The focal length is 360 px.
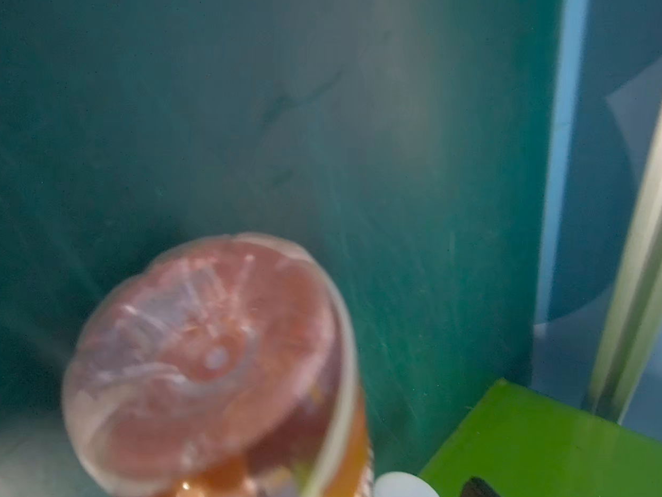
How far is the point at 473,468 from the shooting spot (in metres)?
0.272

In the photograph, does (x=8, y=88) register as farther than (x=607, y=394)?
No

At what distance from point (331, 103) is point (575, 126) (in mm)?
218

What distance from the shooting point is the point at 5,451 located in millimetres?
76

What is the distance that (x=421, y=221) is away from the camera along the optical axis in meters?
0.185

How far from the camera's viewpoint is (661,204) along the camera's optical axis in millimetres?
219

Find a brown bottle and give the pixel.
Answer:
[217, 402]

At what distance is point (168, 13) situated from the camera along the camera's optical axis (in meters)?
0.086

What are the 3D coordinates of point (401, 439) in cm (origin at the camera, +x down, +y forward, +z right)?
(12.2, 23.4, 4.7)

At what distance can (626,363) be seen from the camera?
28.9 centimetres

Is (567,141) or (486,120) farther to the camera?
(567,141)

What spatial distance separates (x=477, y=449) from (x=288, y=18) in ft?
1.006

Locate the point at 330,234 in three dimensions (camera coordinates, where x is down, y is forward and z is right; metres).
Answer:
(-0.004, 0.141, -0.001)

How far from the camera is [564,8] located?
9.19 inches

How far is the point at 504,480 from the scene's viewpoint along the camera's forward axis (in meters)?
0.261

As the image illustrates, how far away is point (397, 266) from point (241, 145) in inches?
3.98

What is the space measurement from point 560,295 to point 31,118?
0.396 meters

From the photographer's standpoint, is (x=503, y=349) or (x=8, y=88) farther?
(x=503, y=349)
